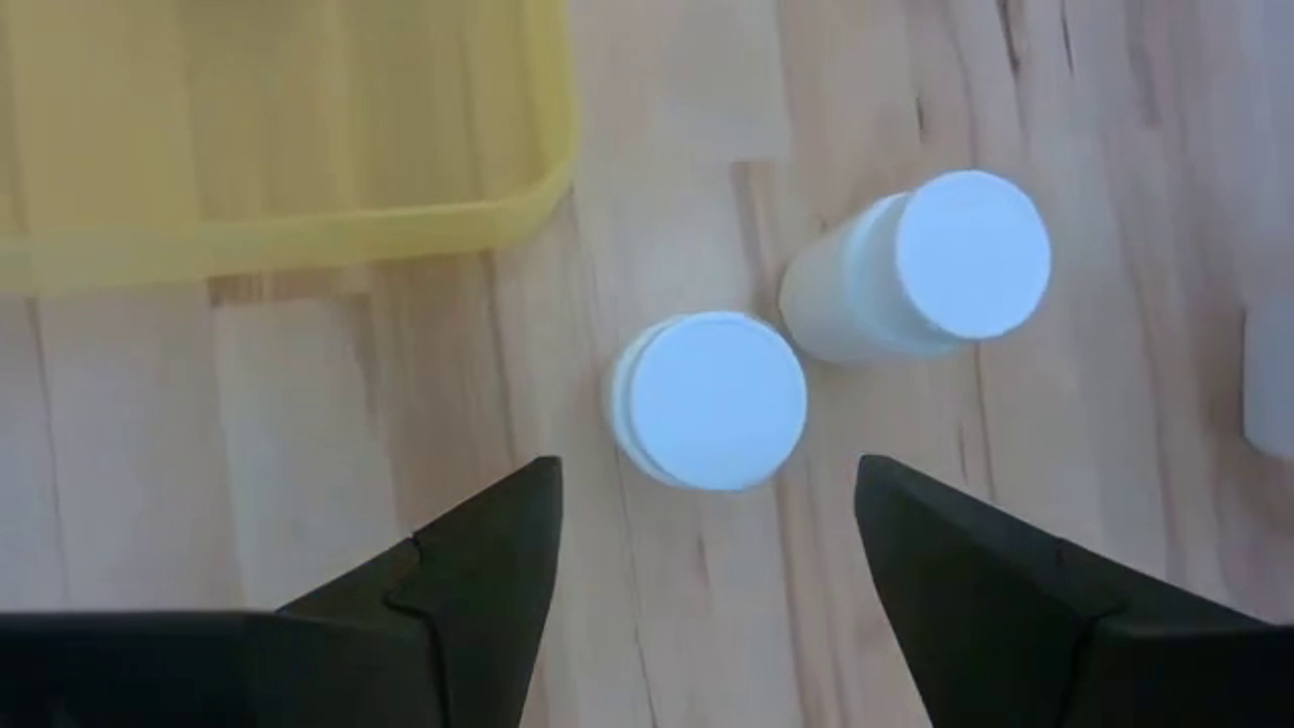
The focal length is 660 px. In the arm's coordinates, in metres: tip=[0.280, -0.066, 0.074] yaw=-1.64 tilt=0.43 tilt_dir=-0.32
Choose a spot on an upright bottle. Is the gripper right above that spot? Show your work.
Upright bottle: pixel (708, 397)
Spot straight below the gripper: (694, 470)
Offset right in the image ≈ 0.003 m
Offset up in the image ≈ 0.013 m
Image right, in the arm's axes = (cos(yaw), sin(yaw)) = (cos(-1.64), sin(-1.64)) = (-0.069, -0.998)
Image up, in the arm's axes = (-sin(yaw), cos(yaw)) = (0.998, -0.069)
Move = offset right × image right + offset up × image up = 0.003 × (-0.069, -0.998) + 0.013 × (0.998, -0.069) = (0.013, -0.004) m
New position = tip + move = (0.280, -0.066) + (0.013, -0.004) = (0.293, -0.070) m
Length of the move = √(0.013² + (-0.004)²) = 0.014 m
Lined up (within 0.02 m)? 0.014 < 0.02, so yes
